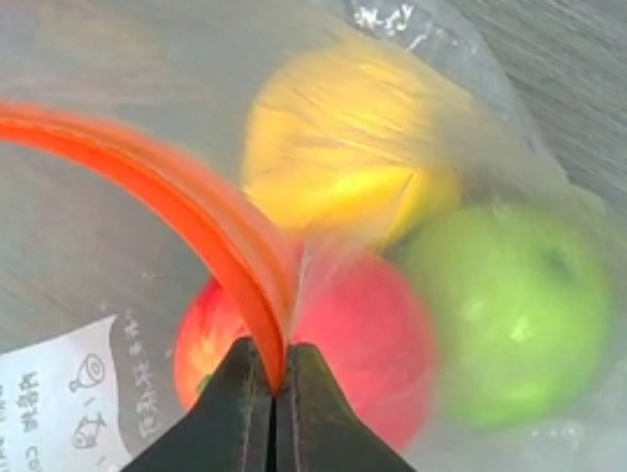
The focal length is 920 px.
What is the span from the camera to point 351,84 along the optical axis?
0.360 metres

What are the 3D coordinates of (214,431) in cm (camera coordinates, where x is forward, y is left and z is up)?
(10.2, 1.1, -2.2)

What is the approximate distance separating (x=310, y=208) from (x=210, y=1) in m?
0.117

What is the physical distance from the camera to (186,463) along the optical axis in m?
0.092

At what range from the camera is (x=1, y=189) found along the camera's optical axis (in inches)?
15.44

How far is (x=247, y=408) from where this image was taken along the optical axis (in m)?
0.111

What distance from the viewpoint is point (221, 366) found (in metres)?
0.131

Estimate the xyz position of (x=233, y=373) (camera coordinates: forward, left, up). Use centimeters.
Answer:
(12.5, 1.1, -1.9)

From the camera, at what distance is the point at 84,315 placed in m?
0.386

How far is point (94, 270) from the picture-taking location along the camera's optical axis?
386 mm

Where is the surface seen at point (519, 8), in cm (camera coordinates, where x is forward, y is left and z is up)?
(37.3, -8.3, 9.2)

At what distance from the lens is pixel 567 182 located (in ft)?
1.204

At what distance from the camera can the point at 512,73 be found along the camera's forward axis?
0.372 meters
